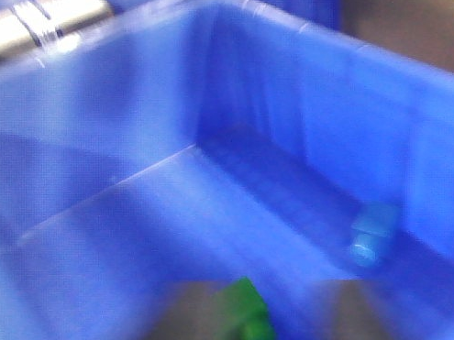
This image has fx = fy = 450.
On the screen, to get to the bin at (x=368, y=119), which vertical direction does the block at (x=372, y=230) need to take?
up

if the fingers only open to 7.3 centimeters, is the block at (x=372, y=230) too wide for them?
no

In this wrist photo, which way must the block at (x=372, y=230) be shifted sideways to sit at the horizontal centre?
left

